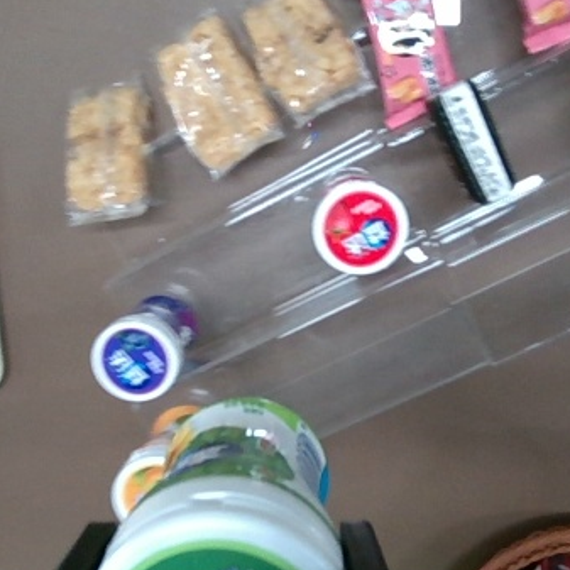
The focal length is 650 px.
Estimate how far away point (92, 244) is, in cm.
57.7
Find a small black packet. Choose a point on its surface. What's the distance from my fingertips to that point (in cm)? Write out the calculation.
Where the fingertips would meet: at (233, 546), depth ~ 15.5 cm
Small black packet: at (467, 131), depth ~ 38.8 cm
Forward = object depth - fingertip depth = 38.8 - 15.5 = 23.3 cm
Right of the fingertips ~ 12.5 cm
Down from the fingertips ~ -16.8 cm
Total distance = sqrt(forward**2 + right**2 + down**2) = sqrt(23.3**2 + 12.5**2 + (-16.8)**2) = 31.3 cm
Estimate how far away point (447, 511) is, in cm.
61.0
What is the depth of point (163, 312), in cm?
45.2
